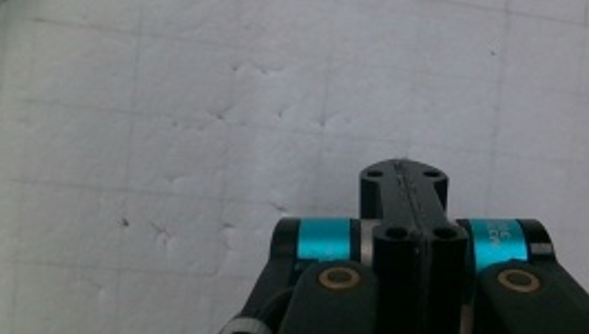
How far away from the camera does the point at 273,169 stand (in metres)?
0.127

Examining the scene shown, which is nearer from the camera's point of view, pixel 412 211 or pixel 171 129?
pixel 412 211

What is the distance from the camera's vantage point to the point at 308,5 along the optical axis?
0.126 meters

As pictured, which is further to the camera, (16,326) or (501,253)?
(16,326)

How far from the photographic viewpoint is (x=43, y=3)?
0.125 meters

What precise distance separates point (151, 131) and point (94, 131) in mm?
14

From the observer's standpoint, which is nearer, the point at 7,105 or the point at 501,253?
the point at 501,253

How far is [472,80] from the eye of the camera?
0.127m

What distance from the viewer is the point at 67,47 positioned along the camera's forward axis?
125 mm

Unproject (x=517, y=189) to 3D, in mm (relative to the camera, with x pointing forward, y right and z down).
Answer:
(129, 63, 6)

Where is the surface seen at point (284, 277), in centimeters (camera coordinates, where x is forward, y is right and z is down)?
(7.2, -0.1, 1.7)

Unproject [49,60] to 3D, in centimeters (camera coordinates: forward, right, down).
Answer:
(12.5, -5.9, -2.6)

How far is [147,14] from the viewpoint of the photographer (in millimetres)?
125

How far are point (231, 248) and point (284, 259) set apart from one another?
5.5cm

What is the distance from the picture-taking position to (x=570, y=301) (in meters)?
0.058

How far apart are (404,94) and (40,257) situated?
10.1cm

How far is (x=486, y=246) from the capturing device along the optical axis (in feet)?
0.232

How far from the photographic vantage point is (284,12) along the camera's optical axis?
126 millimetres

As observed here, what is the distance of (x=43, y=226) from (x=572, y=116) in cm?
14.4

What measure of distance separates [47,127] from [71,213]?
22 mm
